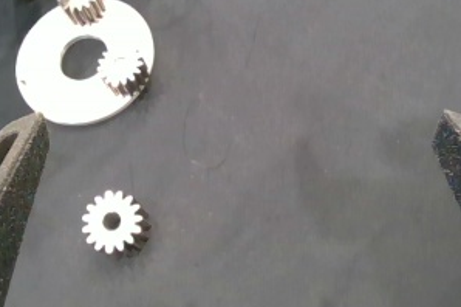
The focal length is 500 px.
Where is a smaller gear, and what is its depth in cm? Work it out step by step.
Location: (115, 219)
Endpoints: (84, 222), (147, 222)
Size in pixels = 147 − 84 = 63 px
True size ≈ 5.1 cm
Depth = focal length × true size / size in pixels = 500 × 5.1 / 63 = 40.5 cm
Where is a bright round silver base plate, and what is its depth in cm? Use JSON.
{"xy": [73, 103], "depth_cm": 47.1}
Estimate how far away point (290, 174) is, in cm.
42.7
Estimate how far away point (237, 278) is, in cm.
40.5
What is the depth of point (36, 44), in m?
0.501
